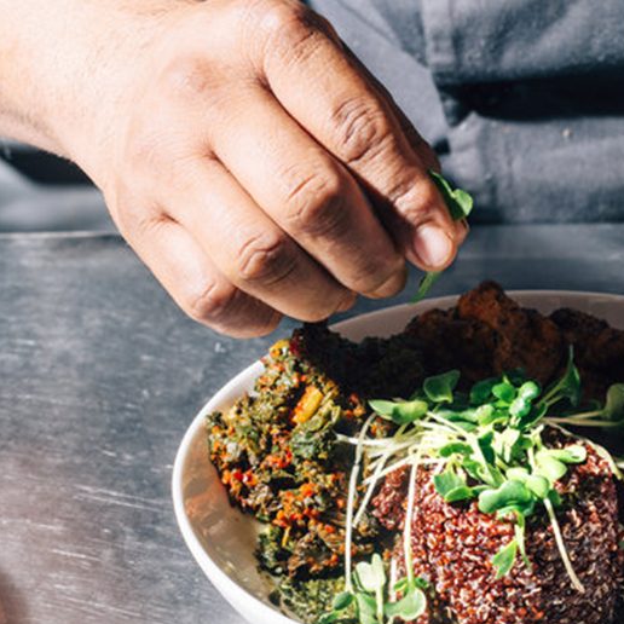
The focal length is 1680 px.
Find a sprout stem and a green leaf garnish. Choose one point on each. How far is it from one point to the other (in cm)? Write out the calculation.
Sprout stem: at (352, 503), depth ≈ 50.8 cm
Green leaf garnish: at (456, 212), depth ≈ 50.1 cm
Difference in the image plane ≈ 9.3 cm
Depth difference = 50.8 − 50.1 = 0.7 cm
Total distance = √(difference in the image plane² + depth difference²) = √(9.3² + 0.7²) = 9.3 cm
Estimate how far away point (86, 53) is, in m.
0.56
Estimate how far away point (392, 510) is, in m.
0.51
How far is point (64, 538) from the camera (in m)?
0.60
